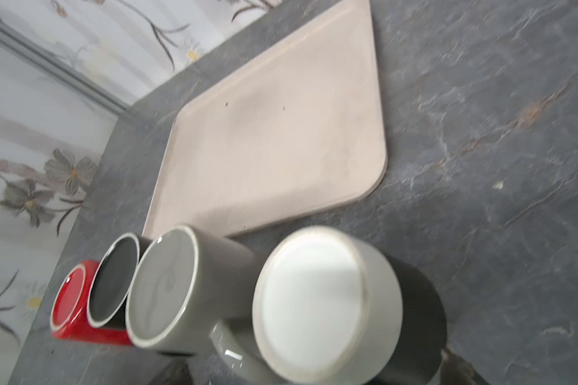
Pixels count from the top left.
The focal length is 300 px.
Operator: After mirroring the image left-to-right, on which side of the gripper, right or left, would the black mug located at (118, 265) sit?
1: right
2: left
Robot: 1
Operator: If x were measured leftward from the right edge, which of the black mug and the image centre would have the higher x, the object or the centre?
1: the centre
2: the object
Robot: 2
